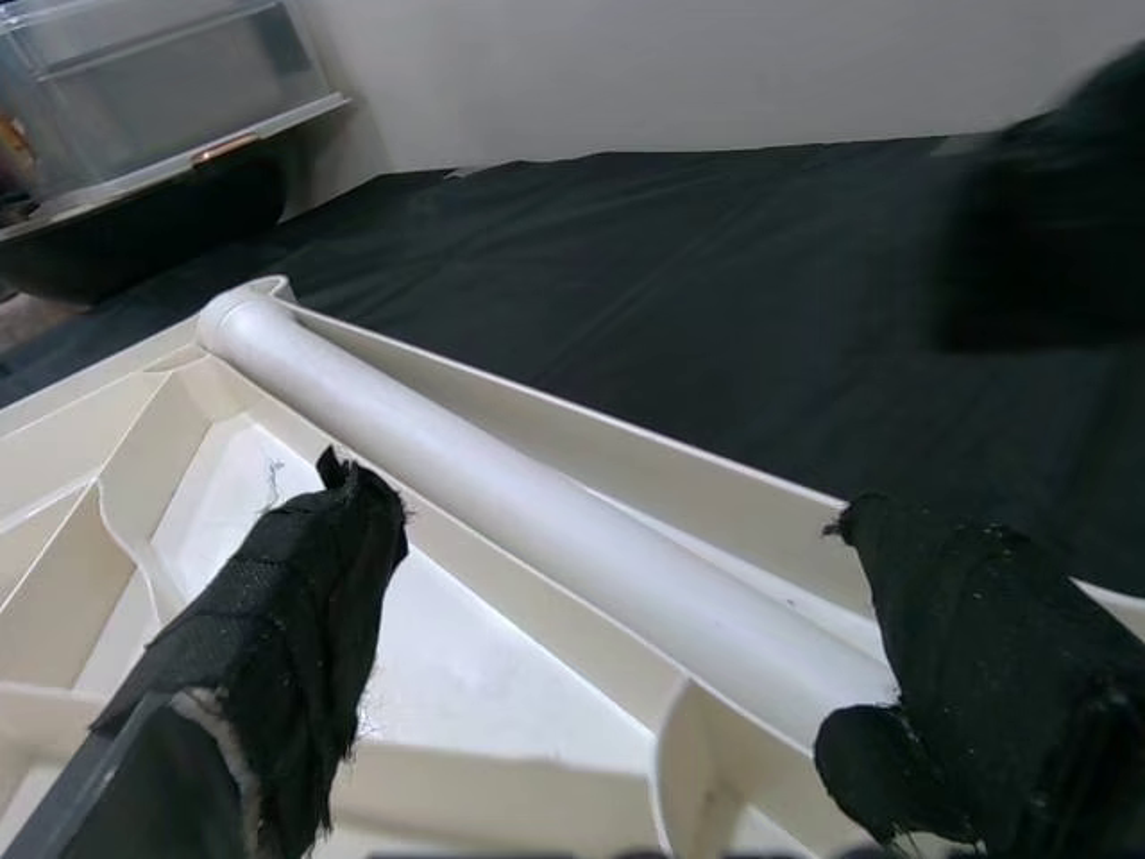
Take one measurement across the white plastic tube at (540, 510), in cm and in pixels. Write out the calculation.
Actual size ≈ 2.4 cm
Edges: (515, 554), (562, 476)
Size in the image = √((562 - 515)² + (554 - 476)²) = 91 px
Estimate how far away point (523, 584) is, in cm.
17.5
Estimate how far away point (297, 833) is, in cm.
6.9
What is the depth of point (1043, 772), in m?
0.065
